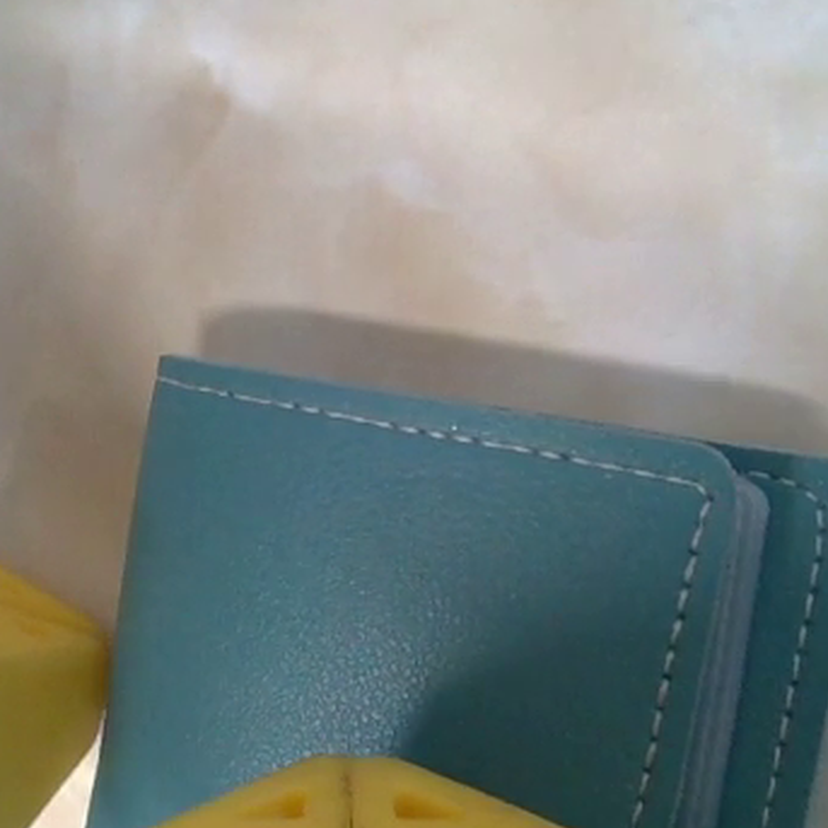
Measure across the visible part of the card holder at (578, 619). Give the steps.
True size ≈ 7.9 cm
Edge pixels: (122, 617), (820, 729)
Apparent size = √((820 - 122)² + (729 - 617)²) = 707 px
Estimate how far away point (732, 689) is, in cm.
8.8
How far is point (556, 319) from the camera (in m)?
0.107
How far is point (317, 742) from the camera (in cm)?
10.5
